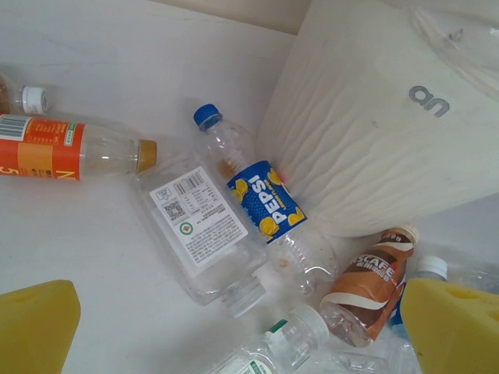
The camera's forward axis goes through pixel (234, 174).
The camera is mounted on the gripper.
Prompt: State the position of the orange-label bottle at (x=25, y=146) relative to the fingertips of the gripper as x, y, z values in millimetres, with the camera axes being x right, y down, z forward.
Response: (-189, -60, 196)

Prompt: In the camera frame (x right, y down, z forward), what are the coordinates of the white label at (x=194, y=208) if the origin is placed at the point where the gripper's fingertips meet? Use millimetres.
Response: (-40, -2, 219)

